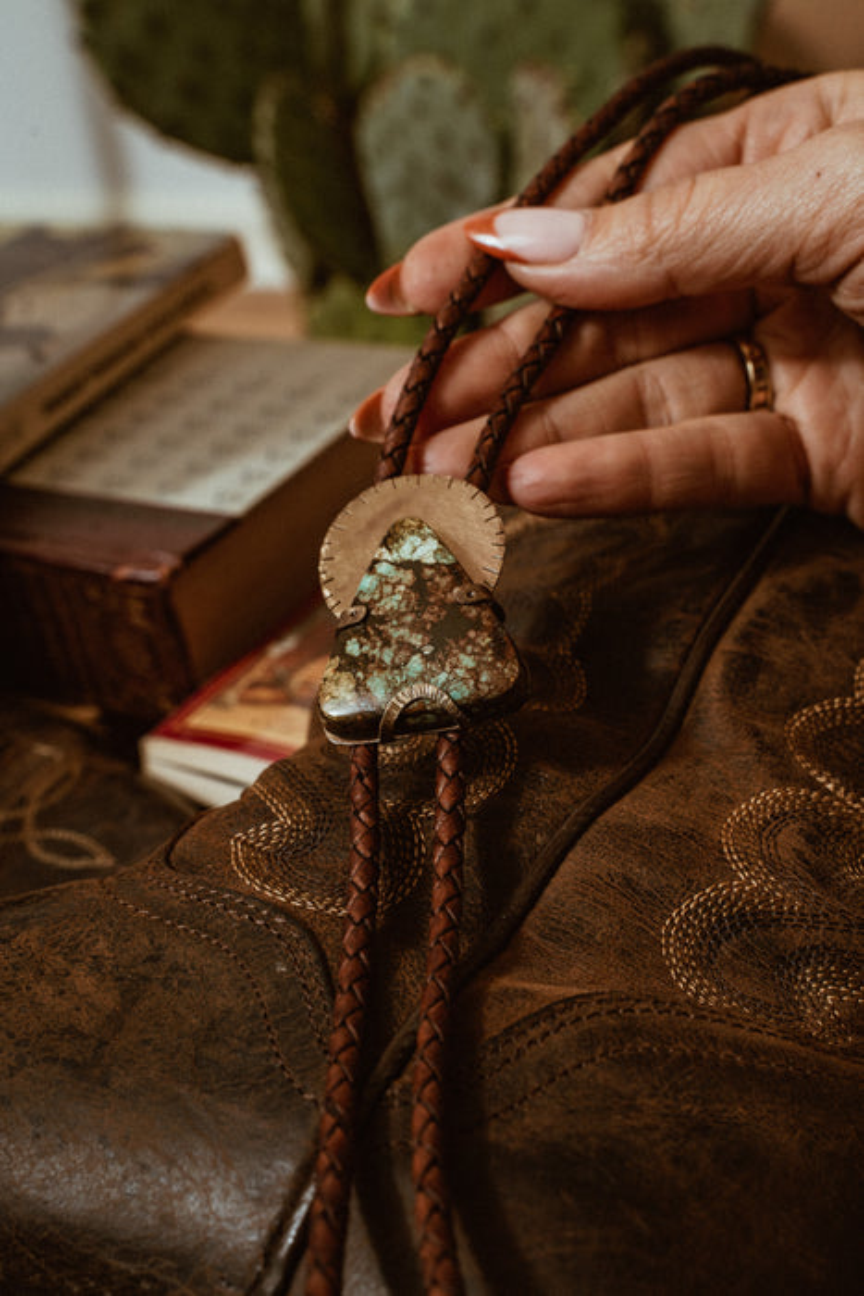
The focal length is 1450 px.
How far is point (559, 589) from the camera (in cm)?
38.4
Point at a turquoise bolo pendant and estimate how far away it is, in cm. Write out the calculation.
Pixel: (415, 613)
Endpoints: (411, 735), (422, 476)
Apparent span = √((422 − 411)² + (735 − 476)²) = 259 px
Real span ≈ 5.8 cm
Depth = focal length × real span ÷ apparent span = 1450 × 5.8 ÷ 259 = 32.5 cm
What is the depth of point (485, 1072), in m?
0.284
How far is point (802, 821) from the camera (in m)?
0.333
